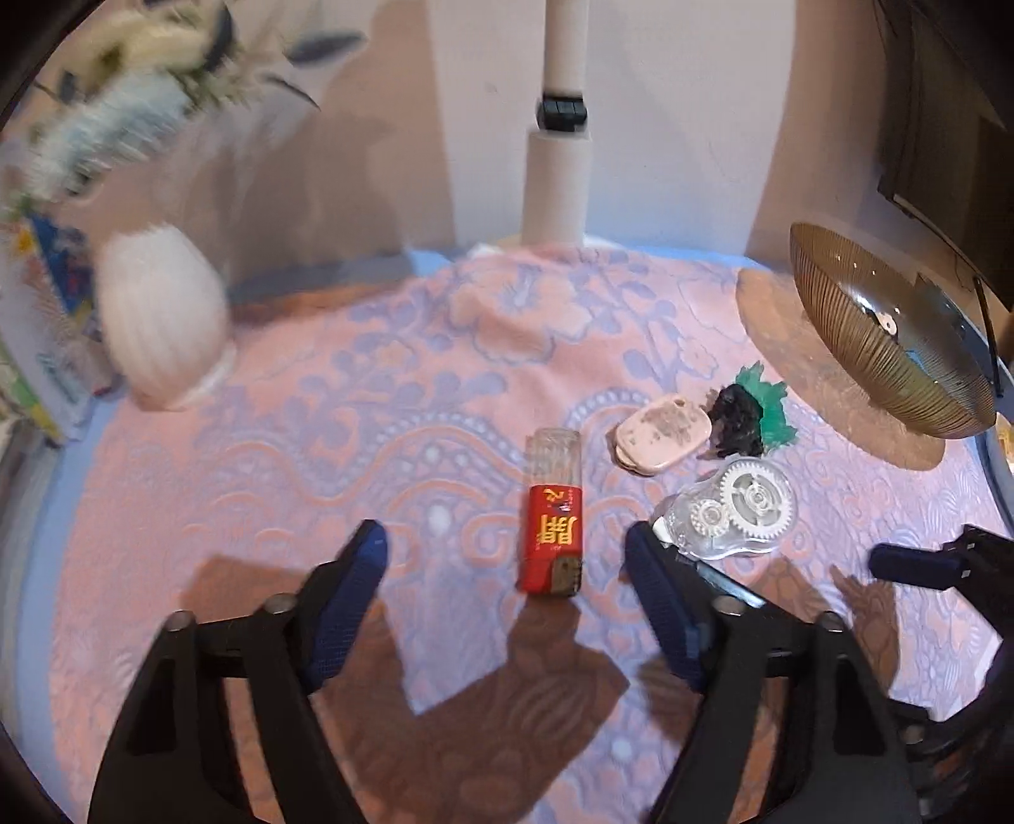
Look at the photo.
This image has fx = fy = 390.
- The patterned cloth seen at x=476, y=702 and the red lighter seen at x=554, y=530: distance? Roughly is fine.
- about 72 mm
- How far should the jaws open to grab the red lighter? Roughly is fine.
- about 21 mm
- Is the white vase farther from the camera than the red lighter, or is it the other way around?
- the white vase
